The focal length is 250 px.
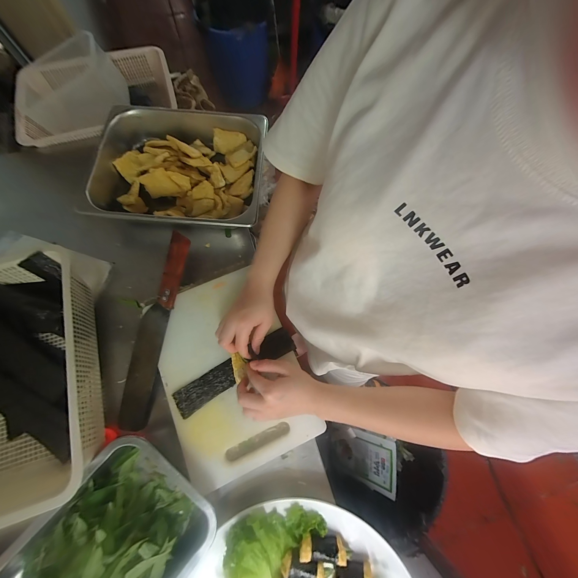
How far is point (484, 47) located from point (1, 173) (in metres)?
0.791

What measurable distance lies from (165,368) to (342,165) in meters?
0.394

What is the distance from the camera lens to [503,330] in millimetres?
170

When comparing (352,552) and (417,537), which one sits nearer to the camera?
(352,552)

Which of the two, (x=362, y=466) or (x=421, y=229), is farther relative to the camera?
(x=362, y=466)

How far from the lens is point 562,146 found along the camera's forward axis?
4.95 inches

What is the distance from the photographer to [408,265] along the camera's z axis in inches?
8.36

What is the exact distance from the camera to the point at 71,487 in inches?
11.38

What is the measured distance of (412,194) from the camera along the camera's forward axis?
0.184 metres

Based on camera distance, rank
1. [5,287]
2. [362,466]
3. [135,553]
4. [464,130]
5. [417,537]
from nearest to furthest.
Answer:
[464,130] < [135,553] < [5,287] < [417,537] < [362,466]

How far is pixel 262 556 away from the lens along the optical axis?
0.336 meters

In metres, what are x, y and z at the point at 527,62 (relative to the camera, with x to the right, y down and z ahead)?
(0.122, -0.116, 0.126)

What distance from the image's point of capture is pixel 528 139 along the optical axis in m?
0.133

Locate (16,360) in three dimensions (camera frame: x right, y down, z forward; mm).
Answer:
(-432, 114, 391)

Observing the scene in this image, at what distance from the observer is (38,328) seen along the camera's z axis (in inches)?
16.20

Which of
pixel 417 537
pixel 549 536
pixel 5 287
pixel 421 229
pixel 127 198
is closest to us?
pixel 421 229

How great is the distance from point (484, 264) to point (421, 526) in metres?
0.885

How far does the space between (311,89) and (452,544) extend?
1.700 m

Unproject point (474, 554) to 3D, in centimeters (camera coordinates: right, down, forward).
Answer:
(79.2, 113.1, 104.8)

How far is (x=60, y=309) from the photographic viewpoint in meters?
0.412

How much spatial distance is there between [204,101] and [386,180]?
669mm

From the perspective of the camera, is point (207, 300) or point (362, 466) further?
point (362, 466)

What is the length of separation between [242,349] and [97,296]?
11.51 inches
